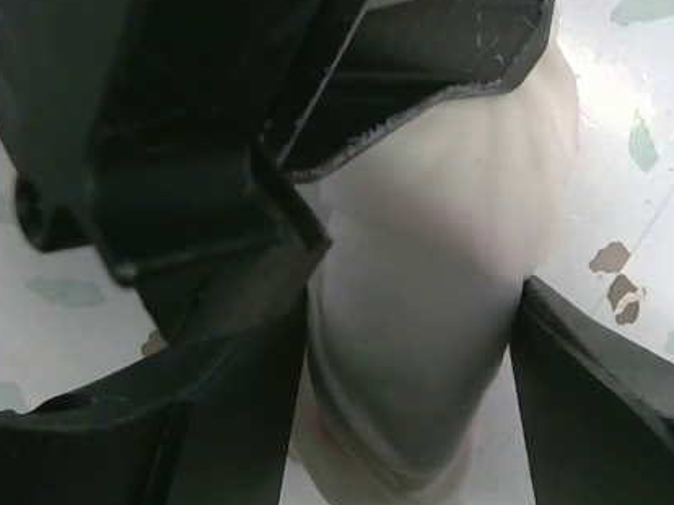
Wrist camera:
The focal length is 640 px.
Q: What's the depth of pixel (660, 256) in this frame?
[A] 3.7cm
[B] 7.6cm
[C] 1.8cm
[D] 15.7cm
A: D
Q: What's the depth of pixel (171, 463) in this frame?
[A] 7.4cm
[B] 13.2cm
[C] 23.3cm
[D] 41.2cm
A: A
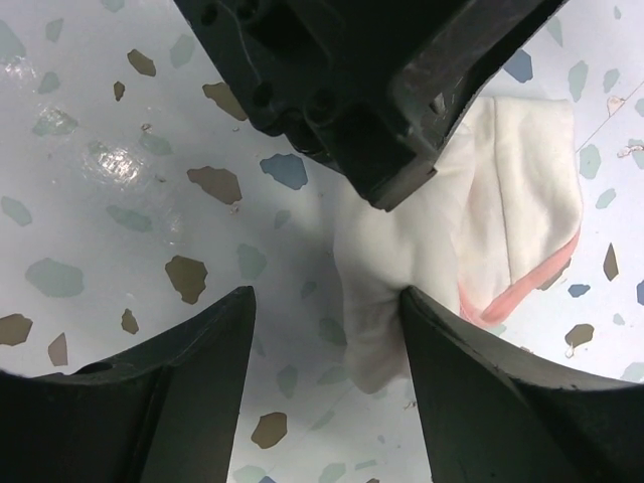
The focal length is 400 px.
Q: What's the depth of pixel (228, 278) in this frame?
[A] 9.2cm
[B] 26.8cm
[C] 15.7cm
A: C
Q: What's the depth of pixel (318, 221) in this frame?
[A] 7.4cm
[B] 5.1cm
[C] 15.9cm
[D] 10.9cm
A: C
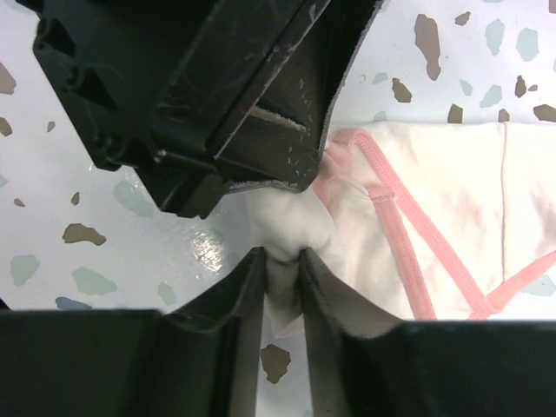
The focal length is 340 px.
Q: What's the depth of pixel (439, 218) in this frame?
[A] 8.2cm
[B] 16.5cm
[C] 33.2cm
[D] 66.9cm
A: B
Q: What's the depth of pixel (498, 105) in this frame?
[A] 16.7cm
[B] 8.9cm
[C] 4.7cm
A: A
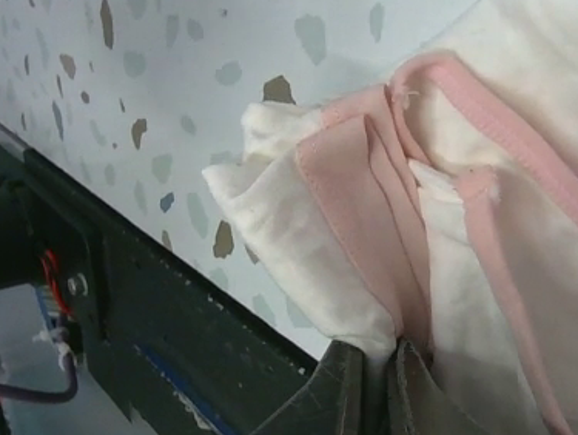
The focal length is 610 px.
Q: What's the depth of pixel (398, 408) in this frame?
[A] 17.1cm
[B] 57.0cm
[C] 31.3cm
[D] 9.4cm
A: D
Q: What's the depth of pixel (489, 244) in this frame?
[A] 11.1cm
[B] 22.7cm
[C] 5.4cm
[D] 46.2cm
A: A
